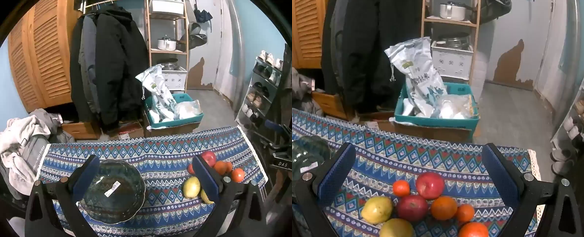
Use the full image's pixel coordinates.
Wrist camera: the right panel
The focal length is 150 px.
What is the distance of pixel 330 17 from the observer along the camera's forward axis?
1.549 ft

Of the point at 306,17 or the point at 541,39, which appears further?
the point at 541,39

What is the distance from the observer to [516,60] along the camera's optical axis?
4.762 feet

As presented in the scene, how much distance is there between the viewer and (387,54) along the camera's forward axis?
541 mm

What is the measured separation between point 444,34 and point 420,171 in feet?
2.920

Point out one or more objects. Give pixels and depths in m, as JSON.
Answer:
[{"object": "tablecloth", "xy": [450, 157], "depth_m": 0.448}]

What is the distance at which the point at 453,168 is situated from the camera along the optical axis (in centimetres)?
43.1

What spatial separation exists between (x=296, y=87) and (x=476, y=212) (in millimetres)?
1137

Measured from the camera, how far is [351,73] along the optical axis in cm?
58.1

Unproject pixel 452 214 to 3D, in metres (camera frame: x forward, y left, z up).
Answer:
(0.291, -0.039, -0.215)

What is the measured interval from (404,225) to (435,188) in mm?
112

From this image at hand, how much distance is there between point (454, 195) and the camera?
1.226 feet

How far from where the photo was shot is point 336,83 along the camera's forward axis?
2.182 ft

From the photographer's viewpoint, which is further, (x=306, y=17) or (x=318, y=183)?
(x=306, y=17)

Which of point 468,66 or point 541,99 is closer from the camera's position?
point 468,66

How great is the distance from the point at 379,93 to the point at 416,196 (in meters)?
0.584

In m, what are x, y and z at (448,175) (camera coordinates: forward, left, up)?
(0.416, -0.034, -0.163)

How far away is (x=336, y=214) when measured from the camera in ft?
0.820
